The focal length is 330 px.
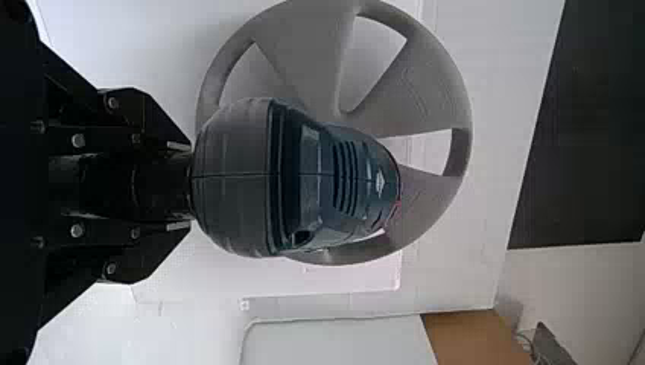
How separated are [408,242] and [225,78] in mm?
266

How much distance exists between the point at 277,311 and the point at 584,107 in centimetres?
127.3

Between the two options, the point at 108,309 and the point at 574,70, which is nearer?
the point at 108,309

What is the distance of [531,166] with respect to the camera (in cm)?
113.3

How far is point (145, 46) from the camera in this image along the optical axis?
357mm

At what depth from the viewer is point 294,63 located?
306mm

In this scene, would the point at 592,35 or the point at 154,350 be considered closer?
the point at 154,350

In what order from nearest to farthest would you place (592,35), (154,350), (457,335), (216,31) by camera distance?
(216,31), (154,350), (592,35), (457,335)

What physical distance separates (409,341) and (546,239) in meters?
0.67

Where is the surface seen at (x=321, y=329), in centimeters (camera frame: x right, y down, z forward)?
(0.0, 55.8, 126.5)

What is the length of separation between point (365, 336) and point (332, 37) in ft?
3.91

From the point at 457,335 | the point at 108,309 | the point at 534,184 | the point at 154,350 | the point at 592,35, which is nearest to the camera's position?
the point at 108,309

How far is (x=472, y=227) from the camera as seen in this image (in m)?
1.16

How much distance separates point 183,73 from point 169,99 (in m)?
0.04

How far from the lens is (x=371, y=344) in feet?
3.98

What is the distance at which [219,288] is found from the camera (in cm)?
48.4

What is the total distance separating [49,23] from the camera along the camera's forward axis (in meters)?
0.34

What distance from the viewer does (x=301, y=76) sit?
12.30 inches

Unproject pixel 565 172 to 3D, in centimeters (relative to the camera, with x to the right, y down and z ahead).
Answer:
(86.7, -4.4, 115.9)

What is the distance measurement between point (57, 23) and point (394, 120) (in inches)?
14.48

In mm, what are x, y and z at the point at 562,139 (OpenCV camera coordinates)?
(815, -155, 1103)

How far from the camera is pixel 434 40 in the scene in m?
0.29
